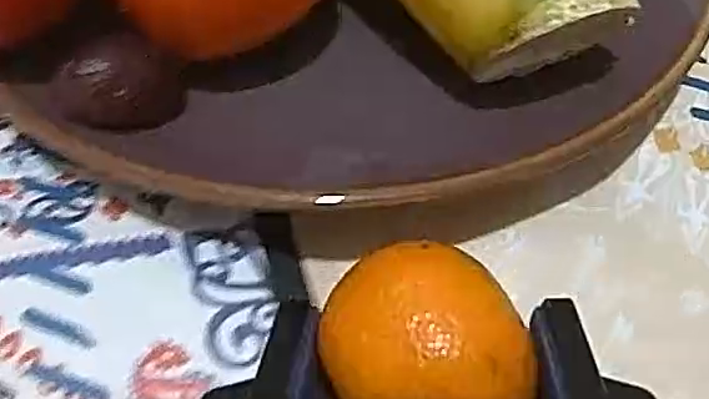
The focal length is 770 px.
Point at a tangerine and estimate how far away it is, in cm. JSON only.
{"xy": [427, 354], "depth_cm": 9.8}
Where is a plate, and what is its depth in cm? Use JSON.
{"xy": [662, 86], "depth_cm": 14.5}
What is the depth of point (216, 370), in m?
0.12
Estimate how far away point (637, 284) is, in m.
0.14
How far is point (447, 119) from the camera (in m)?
0.15
